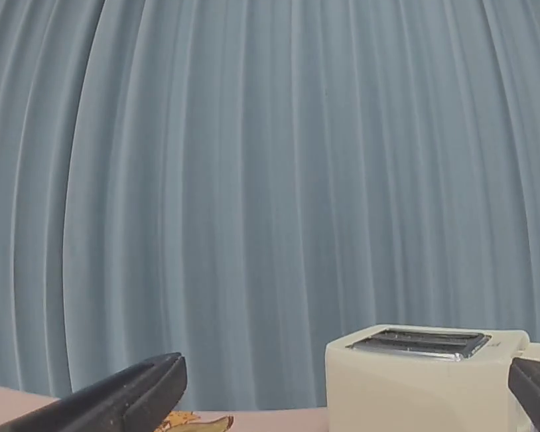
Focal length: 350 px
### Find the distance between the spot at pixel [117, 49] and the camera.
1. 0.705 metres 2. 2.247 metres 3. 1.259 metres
3

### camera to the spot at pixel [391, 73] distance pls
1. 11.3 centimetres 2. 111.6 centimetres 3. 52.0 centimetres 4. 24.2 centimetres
2

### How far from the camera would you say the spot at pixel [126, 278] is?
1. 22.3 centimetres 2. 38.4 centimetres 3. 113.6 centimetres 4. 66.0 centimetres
3

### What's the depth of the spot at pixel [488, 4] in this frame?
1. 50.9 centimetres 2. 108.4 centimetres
2

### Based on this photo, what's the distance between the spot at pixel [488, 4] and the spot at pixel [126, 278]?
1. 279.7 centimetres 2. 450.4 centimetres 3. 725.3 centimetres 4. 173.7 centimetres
4

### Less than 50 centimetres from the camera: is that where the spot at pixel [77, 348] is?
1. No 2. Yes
1

